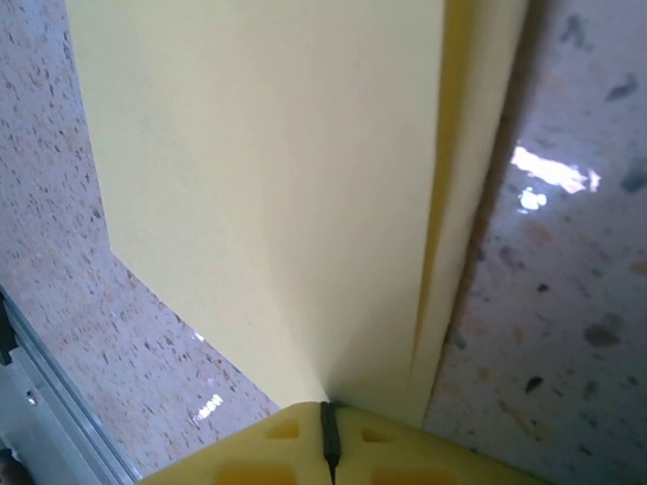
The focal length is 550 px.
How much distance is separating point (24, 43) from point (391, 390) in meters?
0.12

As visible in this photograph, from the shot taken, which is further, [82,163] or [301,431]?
[82,163]

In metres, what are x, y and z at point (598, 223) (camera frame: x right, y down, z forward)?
(0.025, -0.002, 0.048)

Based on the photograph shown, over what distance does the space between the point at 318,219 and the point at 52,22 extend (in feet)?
0.27

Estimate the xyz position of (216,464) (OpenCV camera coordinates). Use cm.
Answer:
(-1.3, 2.8, 6.9)

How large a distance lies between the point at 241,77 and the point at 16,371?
34.4cm

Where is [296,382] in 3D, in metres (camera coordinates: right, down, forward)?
(-0.005, 0.025, 0.099)

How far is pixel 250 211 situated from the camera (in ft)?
0.28

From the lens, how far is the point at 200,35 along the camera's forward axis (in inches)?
3.08

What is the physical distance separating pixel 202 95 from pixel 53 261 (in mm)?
135

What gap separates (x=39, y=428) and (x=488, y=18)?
0.43 m

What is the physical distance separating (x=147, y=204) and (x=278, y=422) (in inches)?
2.26

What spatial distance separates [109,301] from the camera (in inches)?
6.41

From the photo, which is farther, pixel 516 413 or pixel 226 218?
pixel 226 218

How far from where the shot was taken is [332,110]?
0.07 meters

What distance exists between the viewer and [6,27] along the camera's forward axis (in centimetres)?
13.5

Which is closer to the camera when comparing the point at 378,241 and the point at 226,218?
the point at 378,241

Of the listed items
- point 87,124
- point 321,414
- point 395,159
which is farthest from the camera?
point 87,124

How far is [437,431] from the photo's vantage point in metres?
0.08

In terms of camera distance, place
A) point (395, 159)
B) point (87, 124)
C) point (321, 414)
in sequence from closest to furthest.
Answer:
1. point (395, 159)
2. point (321, 414)
3. point (87, 124)

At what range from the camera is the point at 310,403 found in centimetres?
9.0

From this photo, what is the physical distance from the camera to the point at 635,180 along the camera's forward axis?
0.146 feet

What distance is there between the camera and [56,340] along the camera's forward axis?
0.24 meters
